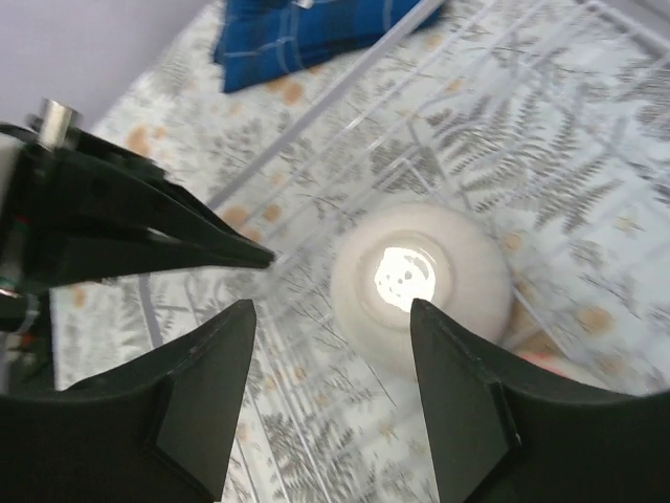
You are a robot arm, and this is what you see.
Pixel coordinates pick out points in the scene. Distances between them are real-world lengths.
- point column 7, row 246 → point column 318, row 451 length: 25.9 cm
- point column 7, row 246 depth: 15.8 cm
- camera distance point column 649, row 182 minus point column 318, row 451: -6.3 cm
